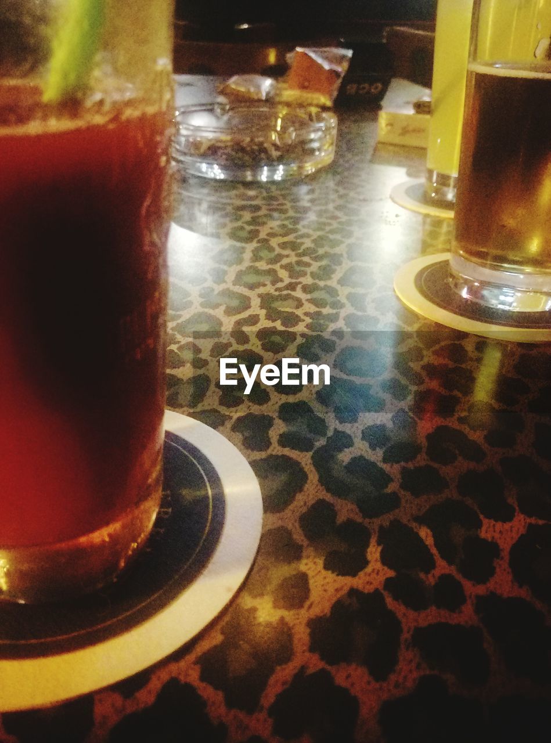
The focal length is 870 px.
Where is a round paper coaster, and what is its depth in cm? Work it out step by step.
Position in the image: (418, 199)
Opposite edges: (394, 186), (453, 217)
Size in the image = sqrt((453 - 394)**2 + (217 - 186)**2) = 67 px
Actual size ~ 5.5 cm
Depth = focal length * actual size / size in the image = 870 * 5.5 / 67 = 71.4 cm
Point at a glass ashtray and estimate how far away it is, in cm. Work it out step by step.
Position in the image: (253, 141)
Opposite edges: (174, 141), (334, 141)
Size in the image = 334 - 174 = 160 px
Actual size ~ 14.1 cm
Depth = focal length * actual size / size in the image = 870 * 14.1 / 160 = 76.7 cm
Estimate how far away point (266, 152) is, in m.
0.76
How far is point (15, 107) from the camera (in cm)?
35.6
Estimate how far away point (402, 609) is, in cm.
38.6
